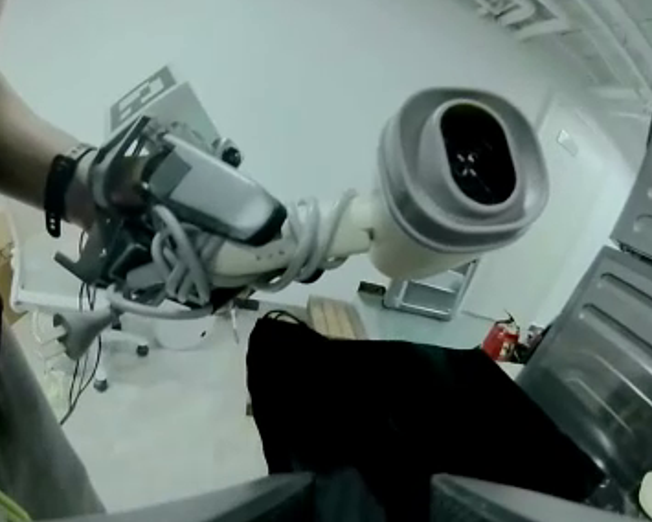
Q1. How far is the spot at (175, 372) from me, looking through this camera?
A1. In camera coordinates, the spot at (175, 372) has a depth of 1.23 m.

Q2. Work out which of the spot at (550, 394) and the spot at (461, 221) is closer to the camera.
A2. Out of the spot at (550, 394) and the spot at (461, 221), closest to the camera is the spot at (461, 221).

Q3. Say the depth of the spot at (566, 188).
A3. The spot at (566, 188) lies at roughly 1.98 m from the camera.

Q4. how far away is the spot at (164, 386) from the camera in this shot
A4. The camera is separated from the spot at (164, 386) by 1.14 m.

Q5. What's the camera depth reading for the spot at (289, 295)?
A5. The depth at the spot at (289, 295) is 1.99 m.

